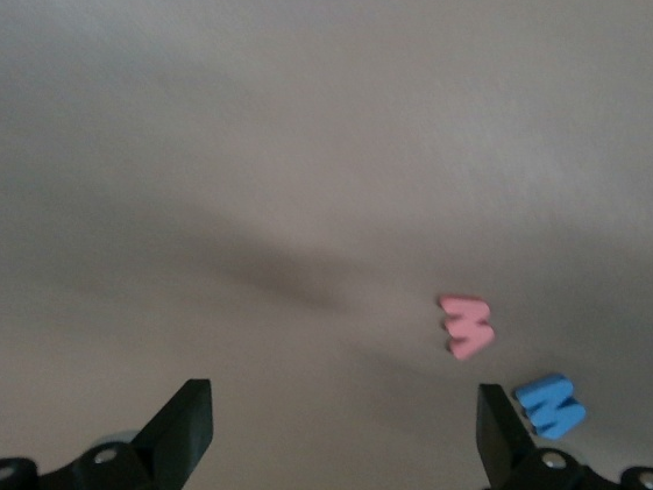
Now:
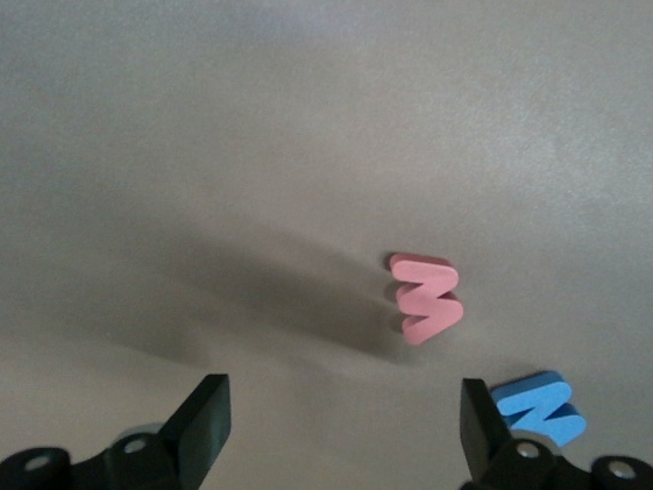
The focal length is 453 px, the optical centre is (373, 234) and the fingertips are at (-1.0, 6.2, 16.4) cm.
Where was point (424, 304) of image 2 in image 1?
[465, 329]
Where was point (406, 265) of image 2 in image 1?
[451, 302]
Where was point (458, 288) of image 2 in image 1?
[489, 317]
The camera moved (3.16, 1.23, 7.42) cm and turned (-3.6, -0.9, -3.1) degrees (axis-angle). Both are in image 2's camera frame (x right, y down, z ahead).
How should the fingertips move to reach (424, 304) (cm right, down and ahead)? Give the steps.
Match in image 1: (465, 329)
Lens distortion: small
Corrected for the turn = (465, 329) rotated by (3.6, 0.9, 3.1) degrees = (467, 305)
Shift in x = 467 - 424 = 43 px
Pixels from centre = 467 - 373 = 94 px
Depth = (focal length × move right - pixels from centre × move ahead) / shift = (453 × 3.16 - 94 × 7.42) / 43 = (1431.48 - 697.48) / 43 = 734 / 43 = 17.1 cm
Right of the camera = (x - centre x) × depth / focal length = (424 - 373) × 17.1 / 453 = 1.9 cm
Down from the camera = (y - centre y) × depth / focal length = (304 - 234) × 17.1 / 453 = 2.6 cm
Offset = (right, down, depth) - fingertips = (1.9, 2.6, 17.1) - (-1.0, 6.2, 16.4) = (2.9, -3.6, 0.7) cm
Would closing now pinch that exact spot? no
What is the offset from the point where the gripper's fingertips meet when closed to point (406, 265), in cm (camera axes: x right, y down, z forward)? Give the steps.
Match in image 1: (451, 302)
Lens distortion: small
Corrected for the turn = (451, 302) rotated by (3.6, 0.9, 3.1) degrees = (455, 278)
Shift in x = 455 - 406 = 49 px
Pixels from centre = 455 - 373 = 82 px
Depth = (focal length × move right - pixels from centre × move ahead) / shift = (453 × 3.16 - 82 × 7.42) / 49 = (1431.48 - 608.44) / 49 = 823.04 / 49 = 16.8 cm
Right of the camera = (x - centre x) × depth / focal length = (406 - 373) × 16.8 / 453 = 1.2 cm
Down from the camera = (y - centre y) × depth / focal length = (265 - 234) × 16.8 / 453 = 1.1 cm
Offset = (right, down, depth) - fingertips = (1.2, 1.1, 16.8) - (-1.0, 6.2, 16.4) = (2.2, -5.1, 0.4) cm
Would closing now pinch that exact spot? no
